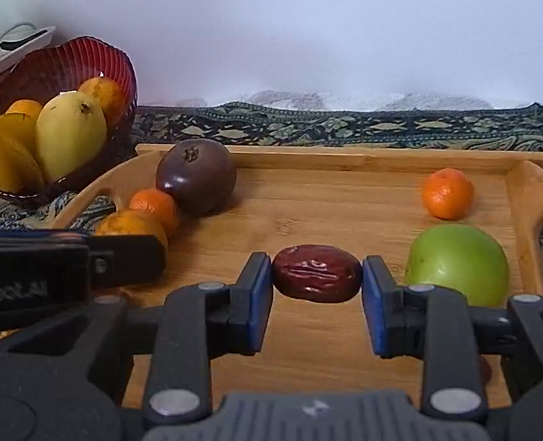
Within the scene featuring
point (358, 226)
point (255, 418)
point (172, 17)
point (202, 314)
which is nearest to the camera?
point (255, 418)

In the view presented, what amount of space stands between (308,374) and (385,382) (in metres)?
0.041

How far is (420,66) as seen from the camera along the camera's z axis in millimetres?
538

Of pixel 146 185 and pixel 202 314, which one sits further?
pixel 146 185

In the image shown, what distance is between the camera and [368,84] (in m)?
0.573

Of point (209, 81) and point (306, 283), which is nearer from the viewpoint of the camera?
point (306, 283)

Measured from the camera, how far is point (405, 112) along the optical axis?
515mm

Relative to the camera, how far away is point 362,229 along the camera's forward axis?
33.6cm

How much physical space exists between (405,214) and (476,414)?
293 millimetres

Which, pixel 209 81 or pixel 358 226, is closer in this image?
pixel 358 226

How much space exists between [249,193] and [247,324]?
0.298m

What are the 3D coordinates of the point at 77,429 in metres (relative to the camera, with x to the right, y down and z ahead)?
(-0.025, 0.027, 0.054)

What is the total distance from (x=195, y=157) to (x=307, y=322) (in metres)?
0.160

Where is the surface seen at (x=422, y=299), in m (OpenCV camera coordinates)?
(0.032, 0.018, 0.101)

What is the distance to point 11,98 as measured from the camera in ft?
1.706

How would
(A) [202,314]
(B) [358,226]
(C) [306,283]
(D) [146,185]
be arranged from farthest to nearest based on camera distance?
1. (D) [146,185]
2. (B) [358,226]
3. (C) [306,283]
4. (A) [202,314]

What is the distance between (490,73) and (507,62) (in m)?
0.026

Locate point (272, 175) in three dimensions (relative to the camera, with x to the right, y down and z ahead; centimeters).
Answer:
(0.0, -3.9, 41.0)

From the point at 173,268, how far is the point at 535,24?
465mm

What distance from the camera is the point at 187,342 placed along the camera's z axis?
79 mm

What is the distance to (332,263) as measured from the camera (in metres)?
0.139

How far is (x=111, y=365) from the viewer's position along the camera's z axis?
79 mm

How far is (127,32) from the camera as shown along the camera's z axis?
25.06 inches
